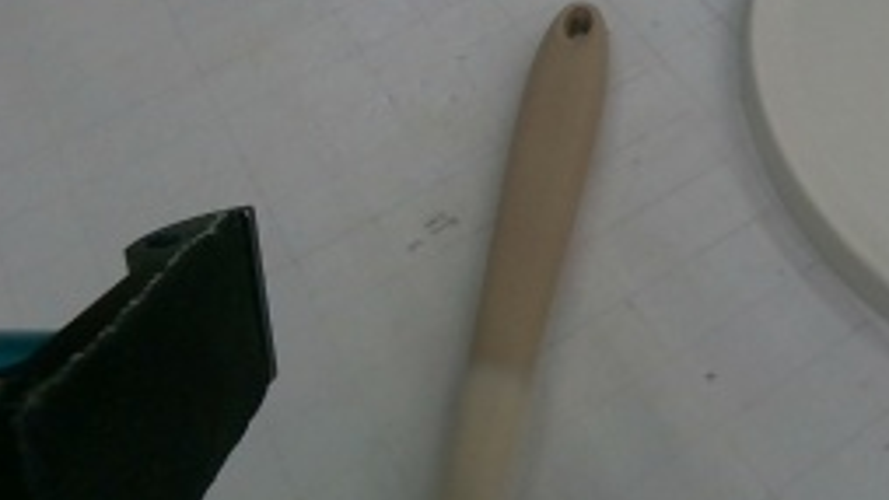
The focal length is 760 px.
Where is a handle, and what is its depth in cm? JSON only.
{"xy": [558, 117], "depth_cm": 20.9}
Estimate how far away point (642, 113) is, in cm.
22.7
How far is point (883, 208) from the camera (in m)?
0.19
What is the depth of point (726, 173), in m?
0.21
